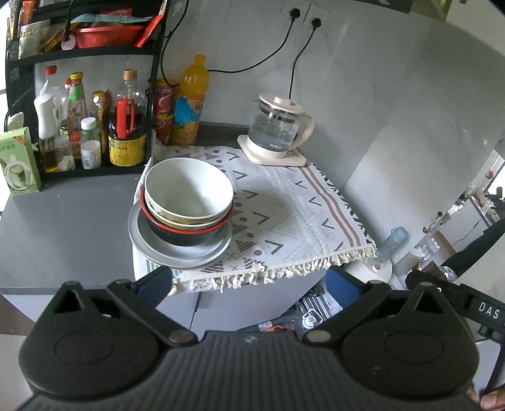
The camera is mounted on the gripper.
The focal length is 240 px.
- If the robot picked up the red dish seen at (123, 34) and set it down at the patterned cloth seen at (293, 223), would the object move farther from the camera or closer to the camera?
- farther
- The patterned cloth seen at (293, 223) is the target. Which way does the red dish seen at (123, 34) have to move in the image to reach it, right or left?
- right
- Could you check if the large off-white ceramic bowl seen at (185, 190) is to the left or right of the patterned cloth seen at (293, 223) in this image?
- left
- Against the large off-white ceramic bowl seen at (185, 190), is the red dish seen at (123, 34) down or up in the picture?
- up
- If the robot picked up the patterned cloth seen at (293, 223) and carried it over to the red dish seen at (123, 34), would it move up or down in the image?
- up
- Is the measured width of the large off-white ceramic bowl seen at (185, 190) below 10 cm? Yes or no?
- no
